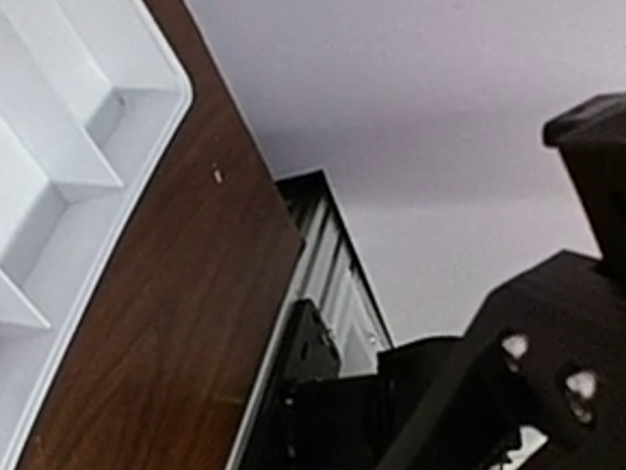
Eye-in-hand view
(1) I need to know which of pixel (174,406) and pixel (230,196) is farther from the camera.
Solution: pixel (230,196)
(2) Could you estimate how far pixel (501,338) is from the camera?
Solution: 11.7cm
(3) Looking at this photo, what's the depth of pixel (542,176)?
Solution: 56.0cm
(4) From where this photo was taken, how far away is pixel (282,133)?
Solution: 57.0cm
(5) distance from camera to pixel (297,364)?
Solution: 48.5cm
